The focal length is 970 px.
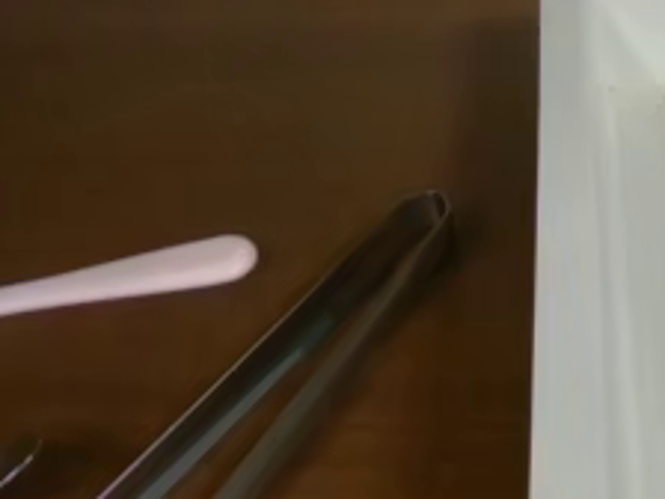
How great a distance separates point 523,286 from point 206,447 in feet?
0.378

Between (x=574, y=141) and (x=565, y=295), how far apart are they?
0.232 ft

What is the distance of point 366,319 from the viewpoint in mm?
325

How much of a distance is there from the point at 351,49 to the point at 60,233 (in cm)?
15.8

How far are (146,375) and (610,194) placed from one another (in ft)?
0.572

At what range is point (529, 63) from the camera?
43.4cm

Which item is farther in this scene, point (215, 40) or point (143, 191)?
point (215, 40)

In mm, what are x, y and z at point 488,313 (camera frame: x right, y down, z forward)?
(52, 21, 319)

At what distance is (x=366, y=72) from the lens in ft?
1.474

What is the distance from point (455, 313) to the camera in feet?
1.057

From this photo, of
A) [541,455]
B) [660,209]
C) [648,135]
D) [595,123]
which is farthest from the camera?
[648,135]

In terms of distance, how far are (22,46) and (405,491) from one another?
334 millimetres

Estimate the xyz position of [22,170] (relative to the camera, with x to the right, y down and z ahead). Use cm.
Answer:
(-12.0, -3.0, 43.1)

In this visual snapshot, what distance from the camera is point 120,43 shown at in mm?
503

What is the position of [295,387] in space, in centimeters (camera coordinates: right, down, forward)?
(-1.0, 4.3, 30.8)

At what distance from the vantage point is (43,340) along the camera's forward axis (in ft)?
1.144

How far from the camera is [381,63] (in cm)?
45.2

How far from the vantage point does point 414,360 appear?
30.9 centimetres

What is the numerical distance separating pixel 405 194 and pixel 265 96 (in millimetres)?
100

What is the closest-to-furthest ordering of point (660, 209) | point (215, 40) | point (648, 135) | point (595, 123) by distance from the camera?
point (595, 123) < point (660, 209) < point (648, 135) < point (215, 40)

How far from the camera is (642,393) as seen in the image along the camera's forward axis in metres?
0.282

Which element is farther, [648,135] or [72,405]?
[648,135]

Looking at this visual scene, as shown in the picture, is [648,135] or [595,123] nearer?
[595,123]
